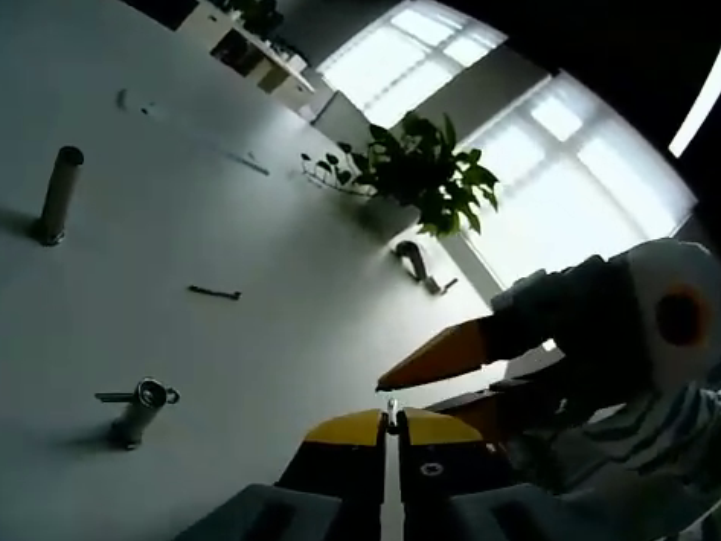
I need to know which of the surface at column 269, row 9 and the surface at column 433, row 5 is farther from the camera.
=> surface at column 433, row 5
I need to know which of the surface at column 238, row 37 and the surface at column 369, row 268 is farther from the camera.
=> surface at column 238, row 37
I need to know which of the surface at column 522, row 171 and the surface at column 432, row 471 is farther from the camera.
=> surface at column 522, row 171
